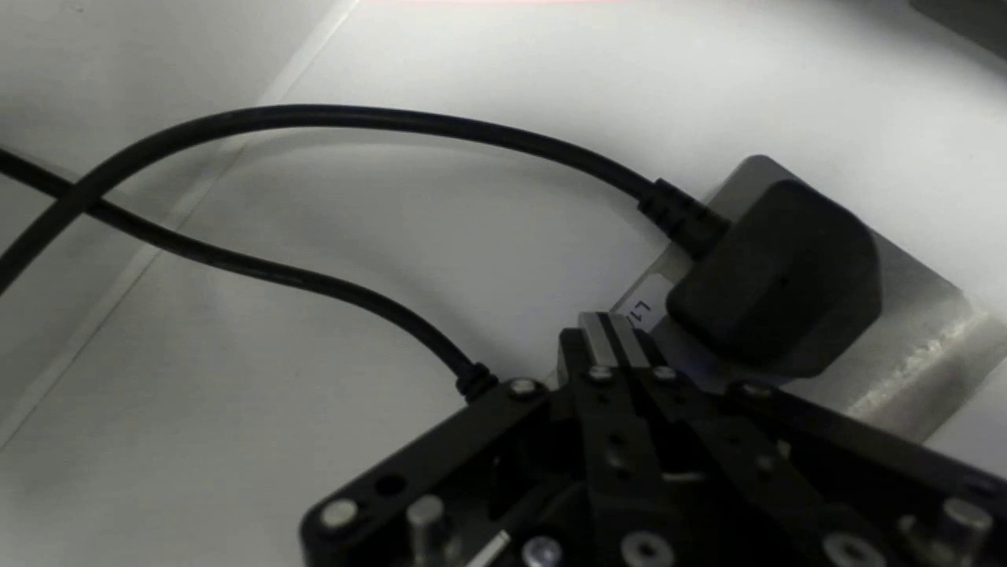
<question>Find the true width of the black plug.
A. 5.4 inches
B. 3.2 inches
C. 1.9 inches</question>
<answer>C</answer>
